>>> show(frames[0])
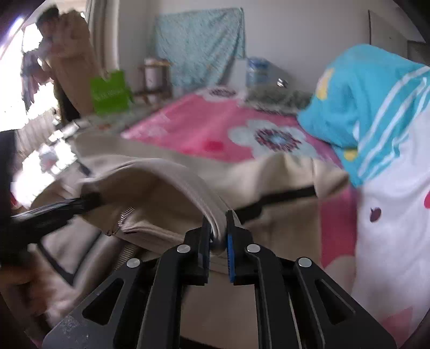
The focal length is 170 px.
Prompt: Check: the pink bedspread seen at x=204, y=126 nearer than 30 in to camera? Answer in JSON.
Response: {"result": true}

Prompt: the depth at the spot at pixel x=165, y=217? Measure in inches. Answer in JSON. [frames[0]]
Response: {"result_in": 6.4}

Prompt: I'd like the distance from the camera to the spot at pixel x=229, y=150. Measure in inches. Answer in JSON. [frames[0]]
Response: {"result_in": 14.0}

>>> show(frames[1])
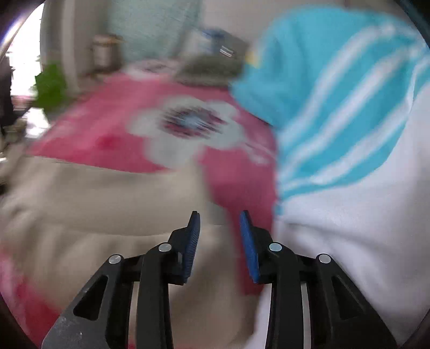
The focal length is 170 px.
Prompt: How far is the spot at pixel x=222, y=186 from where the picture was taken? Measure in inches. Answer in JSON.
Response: {"result_in": 9.1}

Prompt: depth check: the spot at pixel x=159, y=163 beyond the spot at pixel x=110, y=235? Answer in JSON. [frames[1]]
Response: {"result": true}

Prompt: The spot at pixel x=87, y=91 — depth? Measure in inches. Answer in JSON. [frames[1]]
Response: {"result_in": 15.0}

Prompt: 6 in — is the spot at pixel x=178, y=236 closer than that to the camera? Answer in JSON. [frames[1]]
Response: {"result": true}

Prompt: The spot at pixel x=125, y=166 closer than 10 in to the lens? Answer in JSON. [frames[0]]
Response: {"result": true}

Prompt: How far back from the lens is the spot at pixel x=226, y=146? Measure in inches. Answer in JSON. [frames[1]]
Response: {"result_in": 11.2}

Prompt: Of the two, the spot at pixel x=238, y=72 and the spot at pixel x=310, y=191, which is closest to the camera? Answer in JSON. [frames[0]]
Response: {"result": "spot at pixel x=310, y=191"}

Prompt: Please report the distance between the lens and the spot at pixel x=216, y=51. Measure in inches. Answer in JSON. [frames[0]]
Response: {"result_in": 62.1}

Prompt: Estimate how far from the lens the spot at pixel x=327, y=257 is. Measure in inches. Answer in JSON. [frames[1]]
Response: {"result_in": 2.5}

